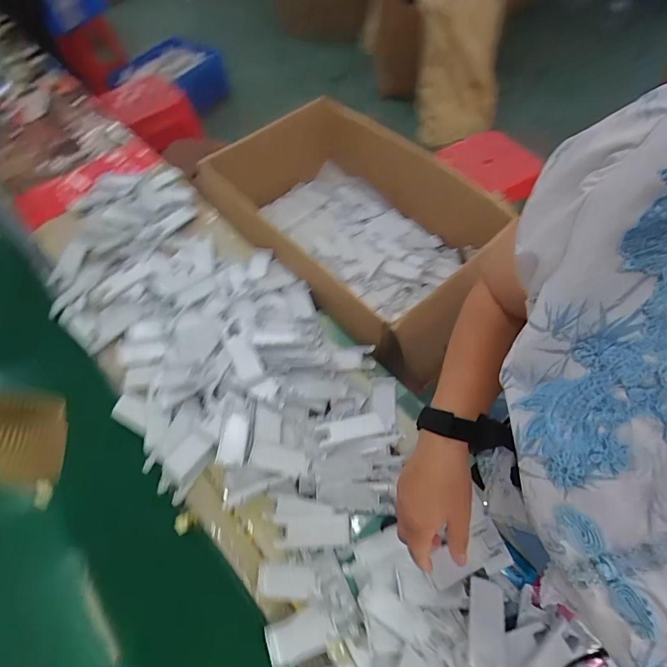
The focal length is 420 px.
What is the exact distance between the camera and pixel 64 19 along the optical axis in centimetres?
182.1

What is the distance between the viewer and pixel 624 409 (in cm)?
22.4

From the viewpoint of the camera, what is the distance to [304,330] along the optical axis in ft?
2.230

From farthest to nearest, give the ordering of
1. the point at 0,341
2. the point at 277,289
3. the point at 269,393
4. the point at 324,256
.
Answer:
the point at 0,341 > the point at 324,256 > the point at 277,289 > the point at 269,393

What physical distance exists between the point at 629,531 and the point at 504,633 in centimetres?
34.5

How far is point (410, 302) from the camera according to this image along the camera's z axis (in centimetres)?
84.8

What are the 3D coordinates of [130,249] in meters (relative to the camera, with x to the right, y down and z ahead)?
(-0.408, -0.168, 0.838)

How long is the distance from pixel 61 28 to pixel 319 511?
2391mm

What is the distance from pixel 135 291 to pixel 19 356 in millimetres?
571

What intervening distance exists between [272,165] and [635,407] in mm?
933

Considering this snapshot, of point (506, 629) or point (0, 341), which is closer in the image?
point (506, 629)

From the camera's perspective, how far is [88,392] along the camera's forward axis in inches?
45.76

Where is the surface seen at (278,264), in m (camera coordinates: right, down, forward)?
(-0.105, -0.130, 0.788)

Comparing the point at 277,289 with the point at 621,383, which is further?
the point at 277,289

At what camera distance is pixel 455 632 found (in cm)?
48.3

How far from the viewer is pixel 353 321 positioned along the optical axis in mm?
685

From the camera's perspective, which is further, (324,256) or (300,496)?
(324,256)

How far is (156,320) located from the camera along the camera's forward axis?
2.372 feet

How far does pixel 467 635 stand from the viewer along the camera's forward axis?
48.6 centimetres

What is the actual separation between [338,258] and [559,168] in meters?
0.657

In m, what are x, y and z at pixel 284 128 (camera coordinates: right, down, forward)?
(-0.106, -0.441, 0.898)

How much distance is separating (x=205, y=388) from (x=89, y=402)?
2.381 feet

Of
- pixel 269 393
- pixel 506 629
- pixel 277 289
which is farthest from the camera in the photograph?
pixel 277 289
